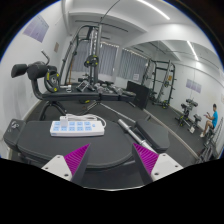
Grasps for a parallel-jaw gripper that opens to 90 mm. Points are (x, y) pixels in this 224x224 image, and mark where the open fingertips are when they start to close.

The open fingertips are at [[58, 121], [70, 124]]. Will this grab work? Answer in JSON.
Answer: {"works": true}

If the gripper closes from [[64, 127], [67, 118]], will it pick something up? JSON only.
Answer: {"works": true}

